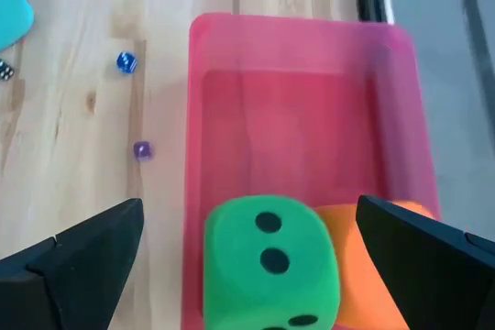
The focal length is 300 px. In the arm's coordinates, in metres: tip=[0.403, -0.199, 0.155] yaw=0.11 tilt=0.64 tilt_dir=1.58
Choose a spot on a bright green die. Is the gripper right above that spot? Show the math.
Bright green die: pixel (270, 259)
Going straight down, the gripper lands at: (237, 229)
Error right in the picture ≈ 0.019 m
Error up in the picture ≈ -0.017 m
Picture right, in the arm's axes = (cos(yaw), sin(yaw)) = (cos(0.11), sin(0.11)) = (0.994, 0.110)
Picture up, in the arm's axes = (-sin(yaw), cos(yaw)) = (-0.110, 0.994)
Move = error right × picture right + error up × picture up = 0.019 × (0.994, 0.110) + (-0.017) × (-0.110, 0.994) = (0.021, -0.015) m
Goal = tip + move = (0.403, -0.199) + (0.021, -0.015) = (0.424, -0.214) m
Distance to move = √(0.021² + (-0.015)²) = 0.026 m
Lined up (within 0.02 m)? 0.026 ≥ 0.02, so no
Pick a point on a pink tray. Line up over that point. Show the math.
Pink tray: pixel (307, 128)
Going straight down, the gripper lands at: (237, 229)
Error right in the picture ≈ 0.077 m
Error up in the picture ≈ 0.101 m
Picture right, in the arm's axes = (cos(yaw), sin(yaw)) = (cos(0.11), sin(0.11)) = (0.994, 0.110)
Picture up, in the arm's axes = (-sin(yaw), cos(yaw)) = (-0.110, 0.994)
Move = error right × picture right + error up × picture up = 0.077 × (0.994, 0.110) + 0.101 × (-0.110, 0.994) = (0.065, 0.109) m
Goal = tip + move = (0.403, -0.199) + (0.065, 0.109) = (0.468, -0.090) m
Distance to move = √(0.065² + 0.109²) = 0.127 m
Lined up to begin with (within 0.02 m)? 0.127 ≥ 0.02, so no
